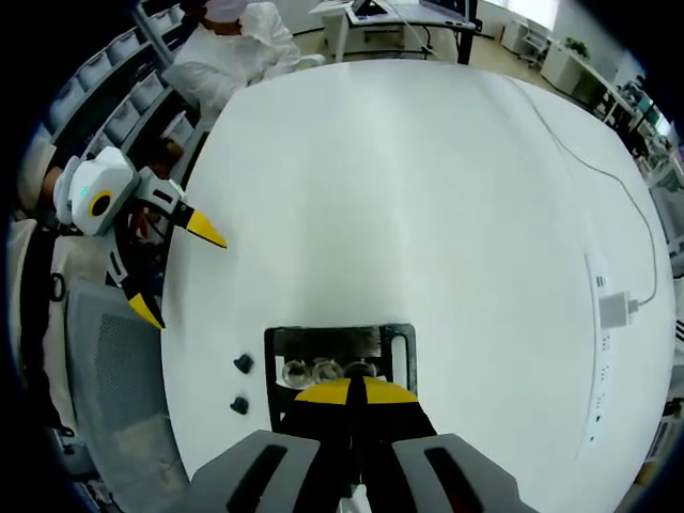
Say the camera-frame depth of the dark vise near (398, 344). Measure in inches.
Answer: 7.2 inches
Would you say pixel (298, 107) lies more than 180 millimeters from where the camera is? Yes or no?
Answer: yes
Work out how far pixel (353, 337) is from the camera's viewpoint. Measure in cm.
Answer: 15.3 centimeters
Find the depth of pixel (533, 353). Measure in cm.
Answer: 16.5 centimeters
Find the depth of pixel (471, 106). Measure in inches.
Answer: 10.0 inches
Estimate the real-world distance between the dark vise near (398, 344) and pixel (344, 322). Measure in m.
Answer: 0.051 meters
